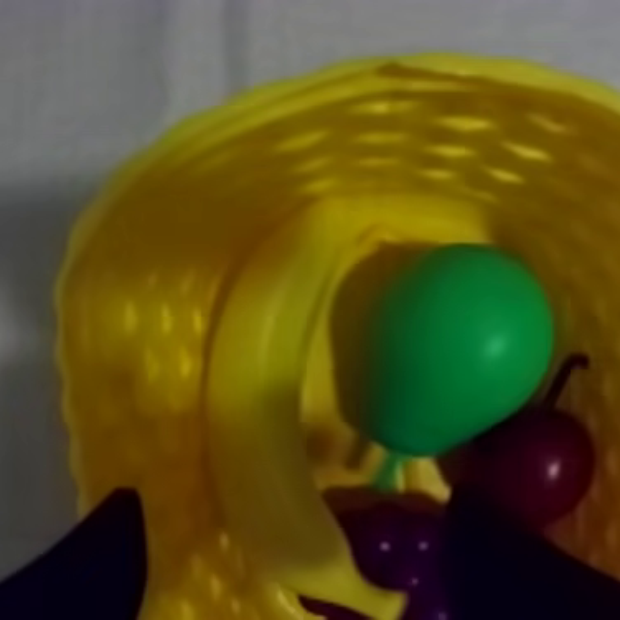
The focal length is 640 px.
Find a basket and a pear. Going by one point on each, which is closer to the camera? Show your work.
Basket: at (617, 198), depth ≈ 18.2 cm
Pear: at (454, 347), depth ≈ 21.7 cm
Compare the depths: 18.2 < 21.7
Answer: basket
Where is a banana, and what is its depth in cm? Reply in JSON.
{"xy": [256, 413], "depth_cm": 24.5}
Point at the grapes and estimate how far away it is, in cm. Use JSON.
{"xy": [394, 543], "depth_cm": 23.3}
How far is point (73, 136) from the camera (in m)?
0.290
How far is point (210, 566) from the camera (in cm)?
23.1
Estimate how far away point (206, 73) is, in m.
0.285
